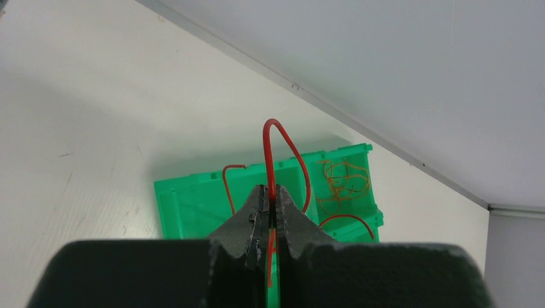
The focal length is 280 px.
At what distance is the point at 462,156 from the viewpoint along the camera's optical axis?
22.57 inches

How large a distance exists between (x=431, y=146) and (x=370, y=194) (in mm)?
193

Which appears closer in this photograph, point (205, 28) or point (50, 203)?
point (50, 203)

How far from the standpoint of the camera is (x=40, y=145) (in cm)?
29.8

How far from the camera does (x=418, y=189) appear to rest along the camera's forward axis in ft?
2.096

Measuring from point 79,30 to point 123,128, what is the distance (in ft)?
0.405

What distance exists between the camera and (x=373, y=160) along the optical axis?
0.567 m

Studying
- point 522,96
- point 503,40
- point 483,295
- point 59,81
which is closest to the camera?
point 483,295

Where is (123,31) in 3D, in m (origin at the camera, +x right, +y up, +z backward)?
(-0.194, 0.158, -0.349)

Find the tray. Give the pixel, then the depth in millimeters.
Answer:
[187,202], 366 millimeters

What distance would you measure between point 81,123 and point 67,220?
0.110 meters

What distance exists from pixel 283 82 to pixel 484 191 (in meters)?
0.652

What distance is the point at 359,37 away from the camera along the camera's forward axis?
0.339 meters

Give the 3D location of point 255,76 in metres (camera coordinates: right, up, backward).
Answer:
(-0.033, 0.128, -0.443)

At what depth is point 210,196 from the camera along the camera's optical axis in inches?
15.08

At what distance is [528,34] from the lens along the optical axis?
10.70 inches

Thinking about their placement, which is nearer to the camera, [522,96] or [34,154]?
[34,154]

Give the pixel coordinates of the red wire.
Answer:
(267, 138)

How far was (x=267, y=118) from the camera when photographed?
1.465 feet
